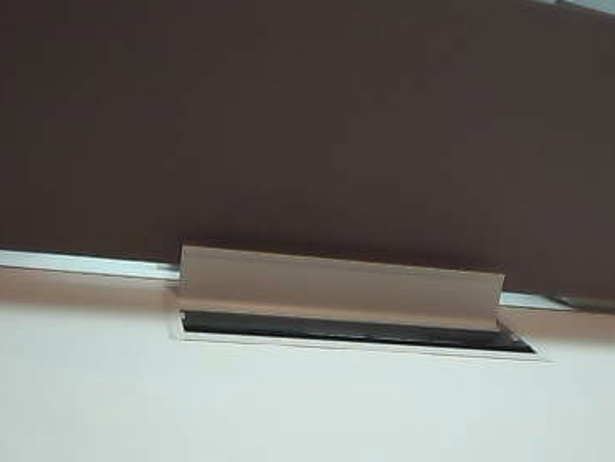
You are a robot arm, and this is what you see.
Between the surface at (382, 206) and the surface at (457, 136), the distance is 11 centimeters.
As the crow flies, the surface at (415, 224) to the surface at (161, 217) is 28 centimeters.
In this image, the surface at (382, 206) is behind the surface at (172, 433) by roughly 31 centimeters.
